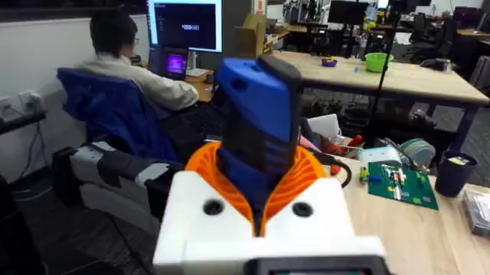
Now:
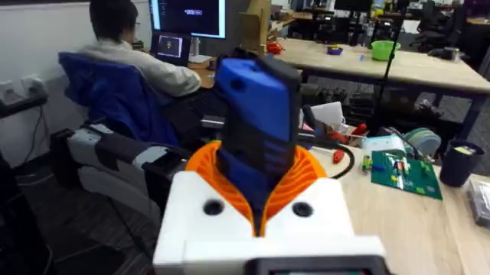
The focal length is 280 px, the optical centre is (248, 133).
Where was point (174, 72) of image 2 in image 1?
[172, 87]
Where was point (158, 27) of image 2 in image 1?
[155, 43]
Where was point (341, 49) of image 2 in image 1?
[335, 61]
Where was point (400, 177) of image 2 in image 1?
[396, 188]
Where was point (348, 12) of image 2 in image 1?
[342, 25]
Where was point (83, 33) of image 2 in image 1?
[82, 49]
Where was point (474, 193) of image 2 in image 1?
[469, 203]
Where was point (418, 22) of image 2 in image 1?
[409, 34]
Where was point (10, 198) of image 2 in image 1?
[7, 215]
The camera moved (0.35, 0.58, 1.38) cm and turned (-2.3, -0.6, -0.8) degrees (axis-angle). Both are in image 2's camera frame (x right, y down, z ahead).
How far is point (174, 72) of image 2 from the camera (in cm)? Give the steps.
Same point in image 1: (172, 87)
Lens distortion: small
Corrected for the turn = (172, 87) rotated by (2.3, 0.6, 0.8) degrees = (175, 74)
Parallax in y = 74 - 72 = 2 px, too small to triangulate
Depth ≈ 151.1 cm
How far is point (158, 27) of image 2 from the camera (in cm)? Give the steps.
Same point in image 1: (155, 43)
Lens distortion: small
Corrected for the turn = (155, 43) rotated by (2.3, 0.6, 0.8) degrees = (158, 29)
Parallax in y = 29 - 27 = 2 px, too small to triangulate
Depth ≈ 210.6 cm
